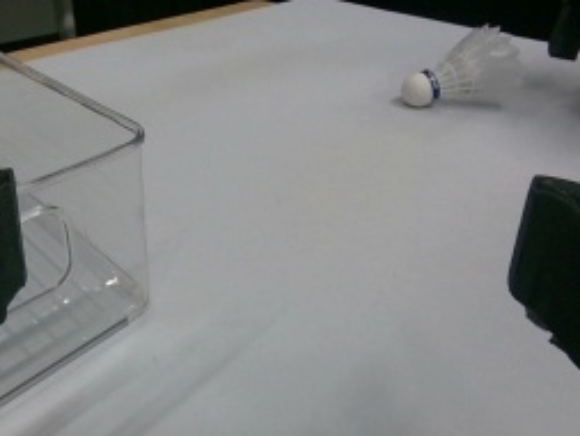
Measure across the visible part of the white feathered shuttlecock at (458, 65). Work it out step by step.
Actual size ≈ 9.2 cm
Endpoints: (404, 80), (517, 50)
Size in pixels = sqrt((517 - 404)^2 + (80 - 50)^2) = 117 px
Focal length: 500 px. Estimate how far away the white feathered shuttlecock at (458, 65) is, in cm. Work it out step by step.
Depth = focal length * actual size / size in pixels = 500 * 9.2 / 117 = 39.3 cm
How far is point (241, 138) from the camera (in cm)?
33.5
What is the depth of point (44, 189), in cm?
14.1
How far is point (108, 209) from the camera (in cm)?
16.1
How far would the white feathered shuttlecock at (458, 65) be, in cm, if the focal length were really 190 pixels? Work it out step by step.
Depth = focal length * actual size / size in pixels = 190 * 9.2 / 117 = 14.9 cm
